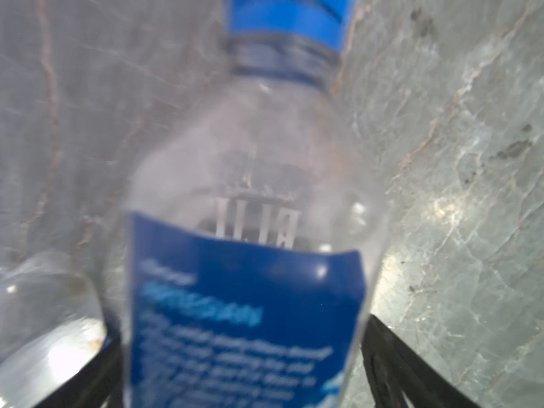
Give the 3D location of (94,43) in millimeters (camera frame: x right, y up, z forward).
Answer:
(-76, 64, 90)

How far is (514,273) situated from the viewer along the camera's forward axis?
11.0cm

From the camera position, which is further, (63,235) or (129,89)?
(63,235)

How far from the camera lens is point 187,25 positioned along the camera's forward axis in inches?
3.43

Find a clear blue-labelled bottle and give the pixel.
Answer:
(245, 169)

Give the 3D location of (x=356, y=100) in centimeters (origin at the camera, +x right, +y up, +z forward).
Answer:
(3.3, 3.9, 9.3)

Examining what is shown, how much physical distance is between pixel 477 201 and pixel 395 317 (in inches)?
2.41

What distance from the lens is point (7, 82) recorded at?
96 mm

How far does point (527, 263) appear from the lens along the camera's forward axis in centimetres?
10.8

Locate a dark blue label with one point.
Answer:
(245, 318)

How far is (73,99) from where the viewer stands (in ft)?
0.32

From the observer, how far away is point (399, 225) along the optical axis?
10.6 centimetres

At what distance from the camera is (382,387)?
0.09m

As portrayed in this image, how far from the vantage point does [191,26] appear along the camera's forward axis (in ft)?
0.29

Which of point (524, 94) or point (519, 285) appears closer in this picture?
point (524, 94)

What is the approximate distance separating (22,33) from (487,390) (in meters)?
0.27

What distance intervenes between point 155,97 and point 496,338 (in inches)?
7.50

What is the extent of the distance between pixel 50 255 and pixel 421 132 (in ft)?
0.64
